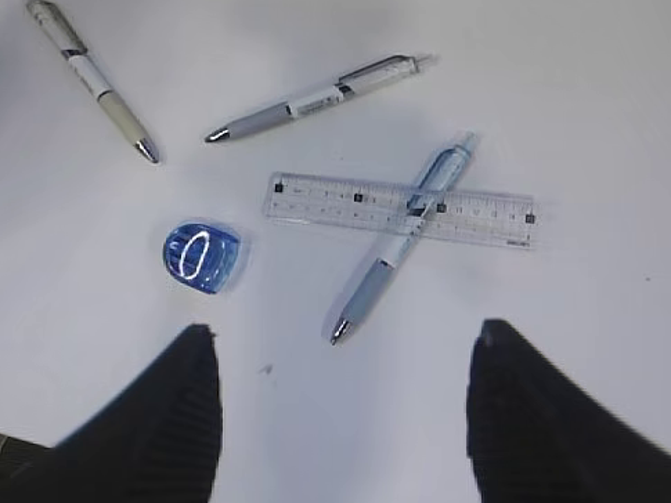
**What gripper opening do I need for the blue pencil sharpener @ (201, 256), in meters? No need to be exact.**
0.04 m

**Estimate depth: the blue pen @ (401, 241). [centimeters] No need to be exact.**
39 cm

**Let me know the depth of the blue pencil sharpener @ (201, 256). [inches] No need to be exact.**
15 in

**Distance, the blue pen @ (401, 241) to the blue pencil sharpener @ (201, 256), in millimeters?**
116 mm

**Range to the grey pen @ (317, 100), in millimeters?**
413 mm

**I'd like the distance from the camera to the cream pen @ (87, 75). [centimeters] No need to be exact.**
43 cm

